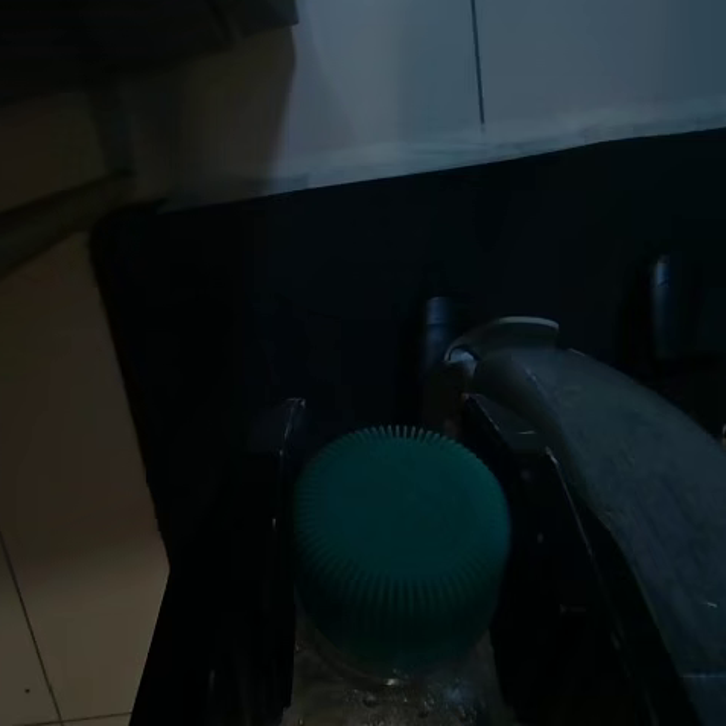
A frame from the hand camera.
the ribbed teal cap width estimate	1 in.
